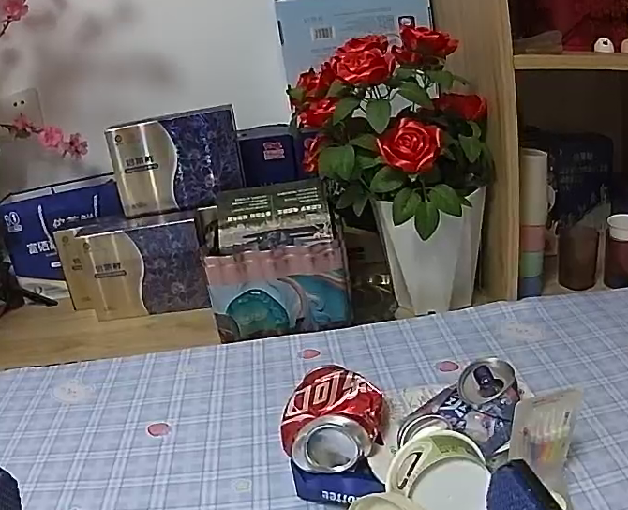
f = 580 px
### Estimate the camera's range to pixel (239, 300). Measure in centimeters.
about 81.3 cm

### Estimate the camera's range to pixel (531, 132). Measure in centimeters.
about 101.2 cm

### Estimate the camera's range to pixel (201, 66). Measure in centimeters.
about 104.2 cm

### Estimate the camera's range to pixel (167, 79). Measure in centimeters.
about 104.6 cm

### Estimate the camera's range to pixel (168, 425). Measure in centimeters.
about 63.4 cm

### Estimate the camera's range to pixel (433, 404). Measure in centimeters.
about 51.2 cm

